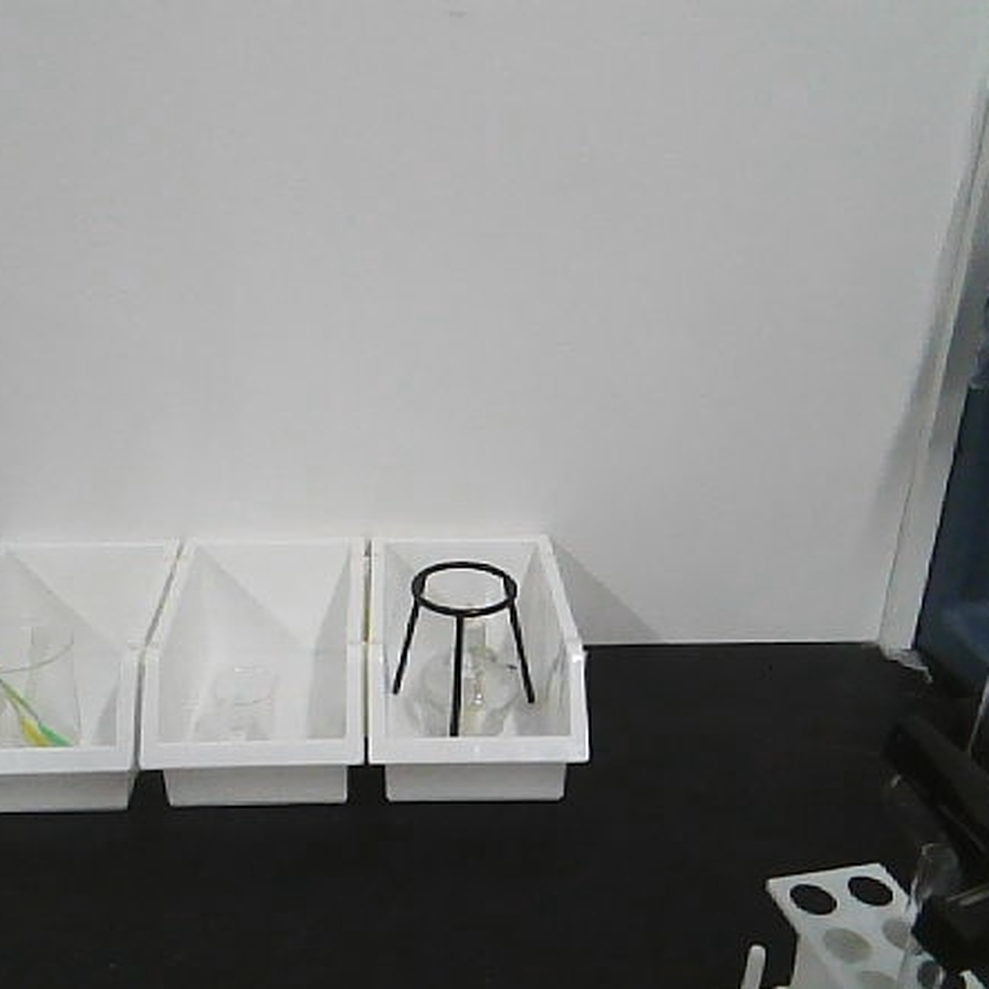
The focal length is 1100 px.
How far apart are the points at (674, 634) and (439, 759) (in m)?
0.319
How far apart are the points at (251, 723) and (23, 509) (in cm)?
27.1
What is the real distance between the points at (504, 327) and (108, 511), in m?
0.364
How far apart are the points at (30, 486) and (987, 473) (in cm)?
79.4
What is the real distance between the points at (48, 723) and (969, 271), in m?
0.807
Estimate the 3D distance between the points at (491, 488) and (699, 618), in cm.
22.8
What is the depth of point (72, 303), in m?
0.860
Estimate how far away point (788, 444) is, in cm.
92.8
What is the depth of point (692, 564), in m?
0.964
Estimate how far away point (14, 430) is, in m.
0.902
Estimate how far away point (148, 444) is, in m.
0.906
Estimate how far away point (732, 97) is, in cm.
81.6
